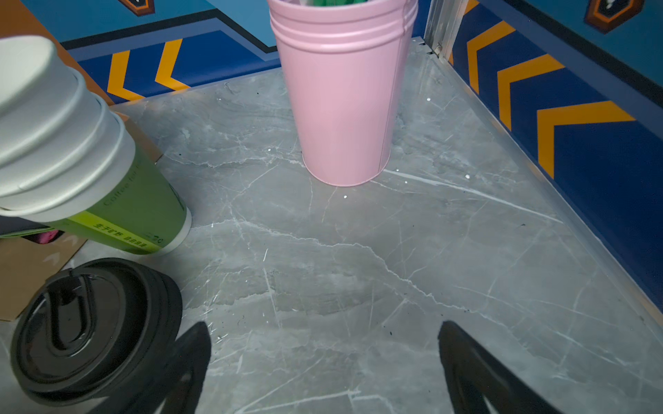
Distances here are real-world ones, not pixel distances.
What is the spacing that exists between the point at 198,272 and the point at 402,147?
9.96 inches

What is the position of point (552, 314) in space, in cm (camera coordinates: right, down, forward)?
(17.7, 8.2, 18.0)

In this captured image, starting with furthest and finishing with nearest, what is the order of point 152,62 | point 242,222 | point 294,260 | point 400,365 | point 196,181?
point 152,62, point 196,181, point 242,222, point 294,260, point 400,365

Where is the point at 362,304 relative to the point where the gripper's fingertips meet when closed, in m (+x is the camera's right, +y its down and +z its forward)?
(0.033, 0.032, 0.102)

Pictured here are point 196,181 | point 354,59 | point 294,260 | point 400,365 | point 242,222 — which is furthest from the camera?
point 196,181

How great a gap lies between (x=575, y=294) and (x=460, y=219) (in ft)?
0.31

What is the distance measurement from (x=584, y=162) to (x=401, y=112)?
200 millimetres

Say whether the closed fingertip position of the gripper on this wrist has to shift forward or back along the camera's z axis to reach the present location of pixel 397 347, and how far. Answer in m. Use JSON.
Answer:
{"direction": "forward", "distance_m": 0.084}

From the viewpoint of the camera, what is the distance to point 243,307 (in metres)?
0.20

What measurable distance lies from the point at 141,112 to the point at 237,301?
1.108ft

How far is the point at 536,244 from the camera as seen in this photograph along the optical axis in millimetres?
207

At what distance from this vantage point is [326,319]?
0.19m

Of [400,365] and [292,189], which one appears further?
[292,189]

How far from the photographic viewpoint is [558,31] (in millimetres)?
249

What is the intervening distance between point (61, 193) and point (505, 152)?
0.38 m

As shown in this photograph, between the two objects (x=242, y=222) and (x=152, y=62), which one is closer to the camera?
(x=242, y=222)

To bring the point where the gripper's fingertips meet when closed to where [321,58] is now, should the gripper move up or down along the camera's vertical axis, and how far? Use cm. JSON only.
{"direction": "up", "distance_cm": 13.5}

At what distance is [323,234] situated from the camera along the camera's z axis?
23.1cm

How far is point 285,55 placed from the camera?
0.17 m

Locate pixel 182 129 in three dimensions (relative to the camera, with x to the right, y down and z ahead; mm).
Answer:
(-202, -95, 333)

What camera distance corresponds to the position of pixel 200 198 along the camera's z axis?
26.7 centimetres

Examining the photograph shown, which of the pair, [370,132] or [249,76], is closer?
[370,132]

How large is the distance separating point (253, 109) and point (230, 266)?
217mm

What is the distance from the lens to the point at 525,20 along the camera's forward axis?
0.920ft

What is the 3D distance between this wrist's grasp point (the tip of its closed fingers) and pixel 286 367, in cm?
11.4

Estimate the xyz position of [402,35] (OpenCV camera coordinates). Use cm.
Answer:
(4.9, -9.7, 14.6)

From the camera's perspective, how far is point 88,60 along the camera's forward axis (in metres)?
0.36
